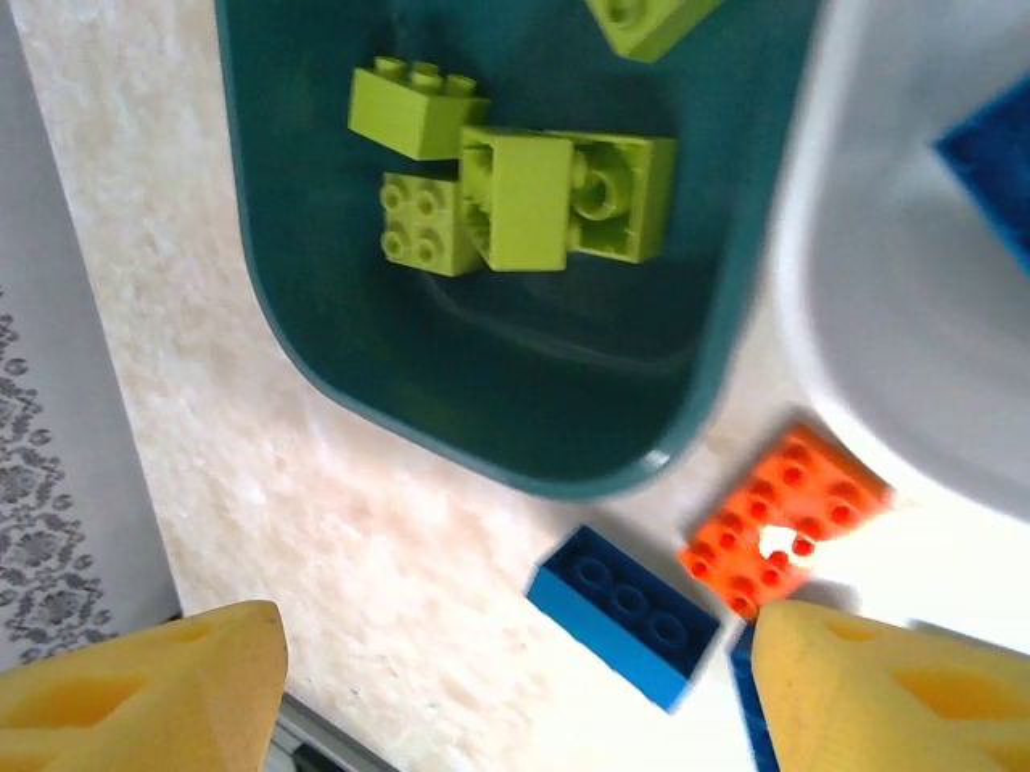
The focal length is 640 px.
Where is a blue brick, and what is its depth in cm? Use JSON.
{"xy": [649, 634], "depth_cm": 21.7}
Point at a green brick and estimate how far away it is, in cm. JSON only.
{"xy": [412, 111], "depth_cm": 19.1}
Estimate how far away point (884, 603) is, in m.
0.188
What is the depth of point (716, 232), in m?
0.179
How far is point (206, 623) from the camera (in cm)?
8.2
